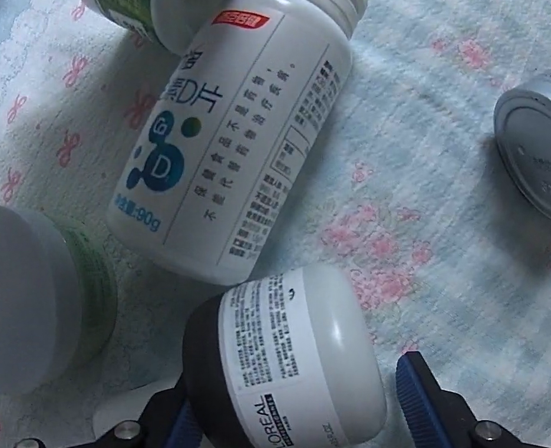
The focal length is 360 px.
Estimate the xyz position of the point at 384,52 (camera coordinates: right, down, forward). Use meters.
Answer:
(0.037, -0.062, 0.115)

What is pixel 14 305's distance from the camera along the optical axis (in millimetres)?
80

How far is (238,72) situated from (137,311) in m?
0.086

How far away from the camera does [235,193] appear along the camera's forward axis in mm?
83

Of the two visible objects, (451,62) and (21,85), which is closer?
(451,62)

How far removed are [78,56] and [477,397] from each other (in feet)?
0.685

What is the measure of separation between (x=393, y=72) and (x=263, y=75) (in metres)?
0.058

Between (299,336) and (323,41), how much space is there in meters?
0.071

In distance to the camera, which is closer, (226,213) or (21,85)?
(226,213)

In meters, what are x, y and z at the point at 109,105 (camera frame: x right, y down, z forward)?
(-0.065, -0.048, 0.126)

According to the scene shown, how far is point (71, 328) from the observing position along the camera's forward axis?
86mm

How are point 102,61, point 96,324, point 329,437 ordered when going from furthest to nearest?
point 102,61, point 96,324, point 329,437

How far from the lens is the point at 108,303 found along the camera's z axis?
111mm

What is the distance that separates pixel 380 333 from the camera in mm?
109

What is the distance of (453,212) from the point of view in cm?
11.0

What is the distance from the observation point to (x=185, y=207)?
0.081 meters

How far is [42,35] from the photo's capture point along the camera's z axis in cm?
13.4

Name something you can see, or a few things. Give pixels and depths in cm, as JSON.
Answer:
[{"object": "pale green jar", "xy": [22, 294], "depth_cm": 8.1}, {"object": "white supplement bottle", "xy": [238, 131], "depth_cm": 8.0}]
